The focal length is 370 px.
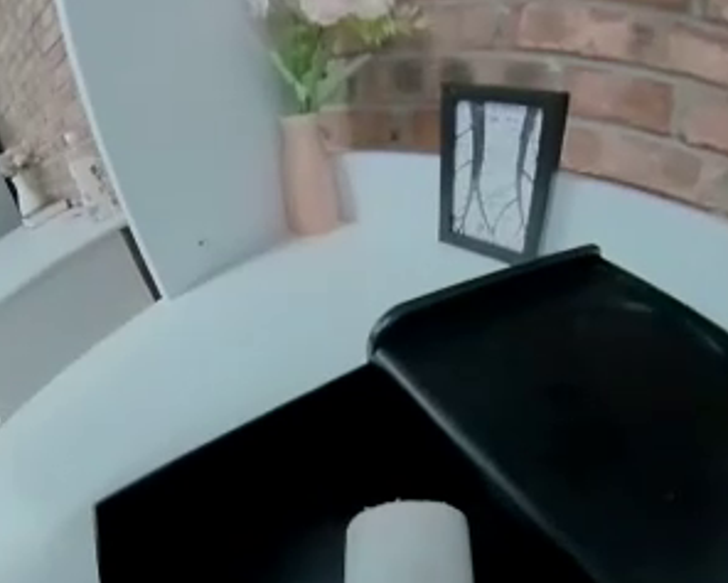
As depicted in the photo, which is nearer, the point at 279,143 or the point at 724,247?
the point at 724,247

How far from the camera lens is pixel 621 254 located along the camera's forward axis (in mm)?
311

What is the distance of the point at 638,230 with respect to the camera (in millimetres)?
294

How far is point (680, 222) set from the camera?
267 millimetres

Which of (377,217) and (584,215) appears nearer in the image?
(584,215)

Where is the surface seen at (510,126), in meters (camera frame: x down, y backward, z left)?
(-0.142, -0.304, -0.115)

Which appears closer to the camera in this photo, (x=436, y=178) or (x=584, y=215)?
(x=584, y=215)

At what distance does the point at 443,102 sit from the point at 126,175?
0.924ft

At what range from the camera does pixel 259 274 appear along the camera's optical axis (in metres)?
0.391

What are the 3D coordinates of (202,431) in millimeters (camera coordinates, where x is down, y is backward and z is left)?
(80, -211, 101)

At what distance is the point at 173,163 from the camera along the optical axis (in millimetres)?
353

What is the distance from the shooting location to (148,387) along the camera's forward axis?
258 mm

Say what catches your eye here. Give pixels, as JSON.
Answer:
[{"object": "open black box", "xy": [229, 532]}]

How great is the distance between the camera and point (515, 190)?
0.322 meters

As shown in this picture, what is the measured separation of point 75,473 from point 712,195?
23.04 inches

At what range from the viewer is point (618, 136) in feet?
1.120

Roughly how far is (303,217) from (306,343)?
0.227m

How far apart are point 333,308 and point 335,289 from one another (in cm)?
3.2
